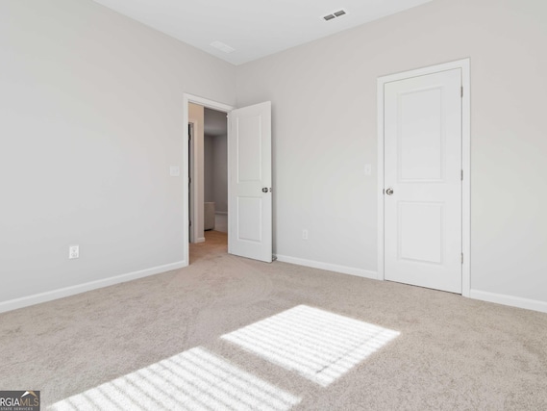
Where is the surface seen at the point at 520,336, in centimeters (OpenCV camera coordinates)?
(164, 87, 191)

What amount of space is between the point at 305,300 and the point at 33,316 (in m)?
2.16

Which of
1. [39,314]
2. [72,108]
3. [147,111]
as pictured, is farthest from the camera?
[147,111]

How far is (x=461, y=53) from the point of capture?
266 cm

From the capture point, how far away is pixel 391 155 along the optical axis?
3.10 metres

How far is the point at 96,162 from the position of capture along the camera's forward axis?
3.04m

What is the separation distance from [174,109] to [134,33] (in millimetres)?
858

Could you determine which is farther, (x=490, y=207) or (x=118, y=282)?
(x=118, y=282)

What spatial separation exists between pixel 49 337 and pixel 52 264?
37.4 inches

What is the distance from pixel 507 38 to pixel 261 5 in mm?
2241

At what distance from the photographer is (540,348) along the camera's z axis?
1.74 meters

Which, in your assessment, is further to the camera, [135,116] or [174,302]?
[135,116]

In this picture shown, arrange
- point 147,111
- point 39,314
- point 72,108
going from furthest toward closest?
point 147,111, point 72,108, point 39,314

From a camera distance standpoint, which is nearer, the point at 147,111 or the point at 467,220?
the point at 467,220

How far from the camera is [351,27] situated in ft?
11.0

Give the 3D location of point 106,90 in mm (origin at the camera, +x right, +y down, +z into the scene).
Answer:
(-1688, -1159, 3102)

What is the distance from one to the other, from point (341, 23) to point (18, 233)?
372cm

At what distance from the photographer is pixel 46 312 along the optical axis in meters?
2.47

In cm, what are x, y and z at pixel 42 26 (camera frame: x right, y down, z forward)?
(-199, -155, 268)

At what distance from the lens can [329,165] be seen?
3592 mm

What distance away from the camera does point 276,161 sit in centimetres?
415

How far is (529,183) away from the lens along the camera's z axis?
236 centimetres

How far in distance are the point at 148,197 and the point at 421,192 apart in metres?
2.97
